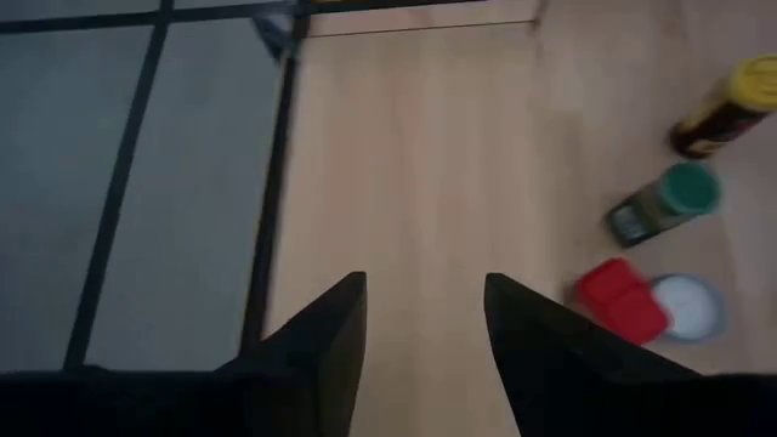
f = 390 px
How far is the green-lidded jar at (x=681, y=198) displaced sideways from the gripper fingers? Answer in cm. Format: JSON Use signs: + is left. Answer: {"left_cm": -21.3}
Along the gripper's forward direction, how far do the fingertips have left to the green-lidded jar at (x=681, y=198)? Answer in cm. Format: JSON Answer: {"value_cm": 19.3}
